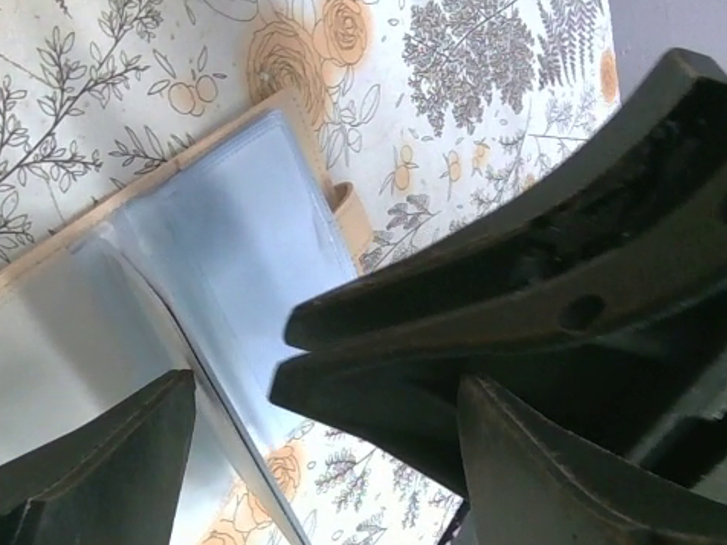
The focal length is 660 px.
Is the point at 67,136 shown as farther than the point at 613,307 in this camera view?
Yes

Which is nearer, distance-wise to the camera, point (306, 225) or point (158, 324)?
point (158, 324)

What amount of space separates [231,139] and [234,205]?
0.020 metres

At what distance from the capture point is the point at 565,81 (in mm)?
445

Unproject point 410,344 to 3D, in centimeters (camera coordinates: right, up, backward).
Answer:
(1.0, -1.6, -14.8)

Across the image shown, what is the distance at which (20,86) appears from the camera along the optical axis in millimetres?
156

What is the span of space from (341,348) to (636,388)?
65 mm

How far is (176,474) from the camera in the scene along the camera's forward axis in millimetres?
129

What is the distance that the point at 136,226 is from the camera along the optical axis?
18.2 centimetres

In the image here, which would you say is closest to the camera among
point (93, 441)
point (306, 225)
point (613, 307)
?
point (93, 441)

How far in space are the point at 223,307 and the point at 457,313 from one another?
0.294 feet

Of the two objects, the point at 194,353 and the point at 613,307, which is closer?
the point at 613,307

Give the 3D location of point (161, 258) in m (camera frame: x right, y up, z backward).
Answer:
(-0.059, 0.004, -0.189)

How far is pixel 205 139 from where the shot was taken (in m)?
0.200

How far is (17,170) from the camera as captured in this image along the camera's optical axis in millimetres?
155

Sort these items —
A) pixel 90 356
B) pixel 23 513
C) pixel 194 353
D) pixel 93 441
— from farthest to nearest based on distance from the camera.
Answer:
pixel 194 353 > pixel 90 356 > pixel 93 441 > pixel 23 513

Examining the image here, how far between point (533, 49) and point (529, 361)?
1.007 feet

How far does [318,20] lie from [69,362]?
0.151 m

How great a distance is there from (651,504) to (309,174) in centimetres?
18.2

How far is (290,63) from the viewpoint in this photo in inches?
9.12

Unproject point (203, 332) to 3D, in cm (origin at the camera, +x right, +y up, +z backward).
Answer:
(-5.0, -1.9, -20.2)

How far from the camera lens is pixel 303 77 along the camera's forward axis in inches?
9.32

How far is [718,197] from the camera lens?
0.388 feet
